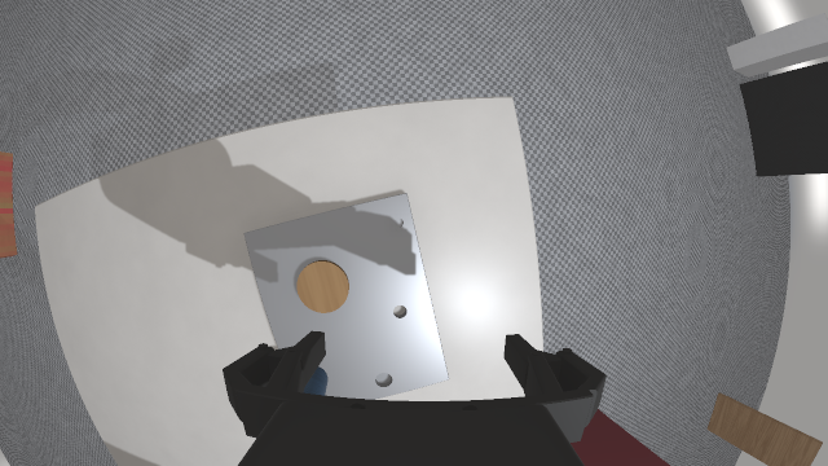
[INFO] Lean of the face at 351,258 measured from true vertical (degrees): 90 deg
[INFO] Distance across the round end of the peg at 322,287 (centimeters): 3.9cm
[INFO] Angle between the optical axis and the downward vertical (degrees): 10 deg
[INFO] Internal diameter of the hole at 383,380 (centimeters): 1.4cm
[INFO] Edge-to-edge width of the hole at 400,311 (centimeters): 1.1cm
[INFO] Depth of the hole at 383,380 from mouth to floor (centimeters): 0.7cm
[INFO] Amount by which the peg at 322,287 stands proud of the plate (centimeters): 0.7cm
